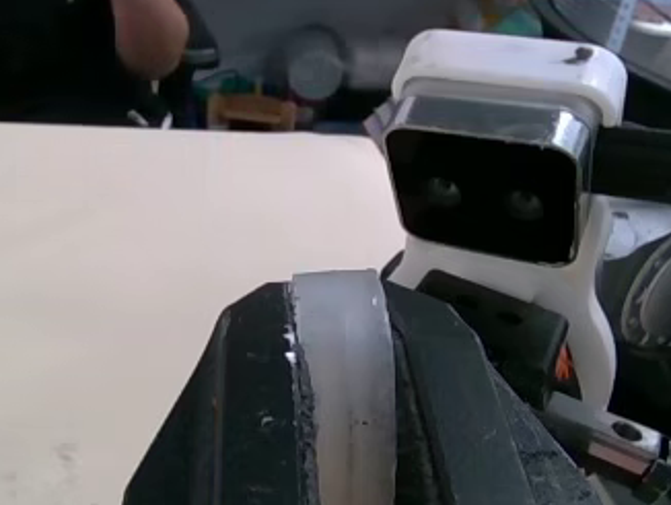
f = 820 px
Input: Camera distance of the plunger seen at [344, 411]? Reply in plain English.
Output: Seen from the camera, the plunger seen at [344, 411] lies at a depth of 7.8 centimetres.
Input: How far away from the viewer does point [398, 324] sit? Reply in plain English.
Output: As far as I can tell, point [398, 324] is 8.4 centimetres from the camera.
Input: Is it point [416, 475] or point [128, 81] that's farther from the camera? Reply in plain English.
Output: In this photo, of point [416, 475] and point [128, 81], the more distant one is point [128, 81].
